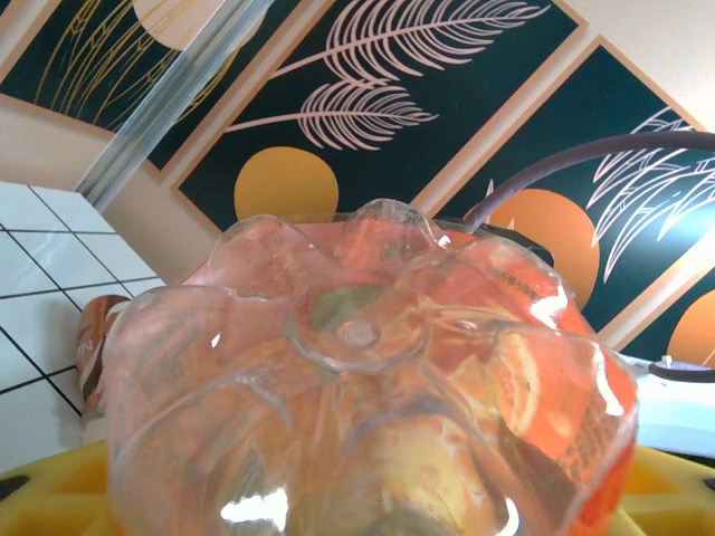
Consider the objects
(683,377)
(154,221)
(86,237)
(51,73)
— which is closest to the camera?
(683,377)

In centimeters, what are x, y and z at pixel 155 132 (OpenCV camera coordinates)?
(-33.6, -23.3, 74.0)

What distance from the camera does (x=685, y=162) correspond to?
2.088 feet

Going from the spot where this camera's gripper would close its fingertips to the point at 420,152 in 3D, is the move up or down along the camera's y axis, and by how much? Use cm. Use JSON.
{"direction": "up", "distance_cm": 21.9}

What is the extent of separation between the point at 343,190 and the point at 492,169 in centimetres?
23.4

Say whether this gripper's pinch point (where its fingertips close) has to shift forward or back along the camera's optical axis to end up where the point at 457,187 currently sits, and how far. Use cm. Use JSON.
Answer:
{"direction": "forward", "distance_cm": 59.5}

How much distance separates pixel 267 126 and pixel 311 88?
3.68 inches

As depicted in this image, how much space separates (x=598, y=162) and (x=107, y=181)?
79.0 centimetres

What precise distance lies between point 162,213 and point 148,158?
0.325ft

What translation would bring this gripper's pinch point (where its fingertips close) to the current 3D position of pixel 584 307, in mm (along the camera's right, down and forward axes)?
(351, 23, 581)

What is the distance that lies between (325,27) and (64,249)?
0.506m

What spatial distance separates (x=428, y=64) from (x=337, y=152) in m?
0.194

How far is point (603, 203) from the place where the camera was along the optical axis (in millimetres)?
658

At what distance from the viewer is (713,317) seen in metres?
0.649

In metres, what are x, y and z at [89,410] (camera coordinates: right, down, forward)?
(-0.233, 0.123, 0.383)

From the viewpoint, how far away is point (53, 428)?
1.227ft

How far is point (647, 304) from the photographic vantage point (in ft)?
2.170

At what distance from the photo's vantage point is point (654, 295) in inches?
25.94

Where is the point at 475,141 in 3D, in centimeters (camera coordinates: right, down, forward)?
(18.5, -19.9, 67.9)

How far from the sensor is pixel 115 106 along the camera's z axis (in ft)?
2.213

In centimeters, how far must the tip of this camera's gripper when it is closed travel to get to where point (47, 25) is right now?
62.6

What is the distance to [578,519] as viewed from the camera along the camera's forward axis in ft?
0.200

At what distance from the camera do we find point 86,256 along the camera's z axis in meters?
0.600

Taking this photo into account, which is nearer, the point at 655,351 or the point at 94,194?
the point at 655,351

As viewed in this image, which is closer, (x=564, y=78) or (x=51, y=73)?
(x=51, y=73)

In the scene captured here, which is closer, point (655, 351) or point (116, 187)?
point (655, 351)

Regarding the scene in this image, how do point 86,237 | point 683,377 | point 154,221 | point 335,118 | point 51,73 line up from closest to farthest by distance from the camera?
point 683,377 < point 51,73 < point 86,237 < point 335,118 < point 154,221
